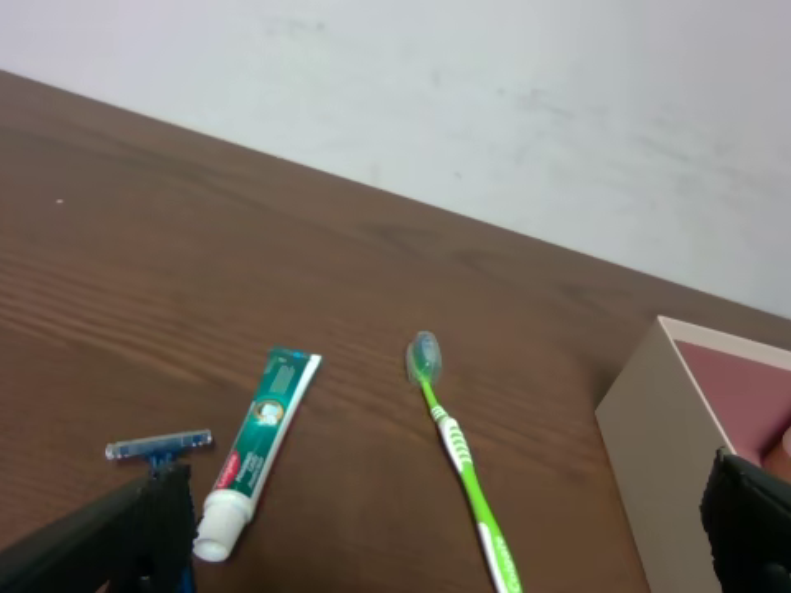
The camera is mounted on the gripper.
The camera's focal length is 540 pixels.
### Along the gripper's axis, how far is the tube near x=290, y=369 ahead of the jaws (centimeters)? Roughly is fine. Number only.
20

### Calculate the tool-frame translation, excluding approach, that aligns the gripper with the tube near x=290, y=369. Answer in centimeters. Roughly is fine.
left 9, down 11

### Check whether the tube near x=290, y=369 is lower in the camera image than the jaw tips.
no

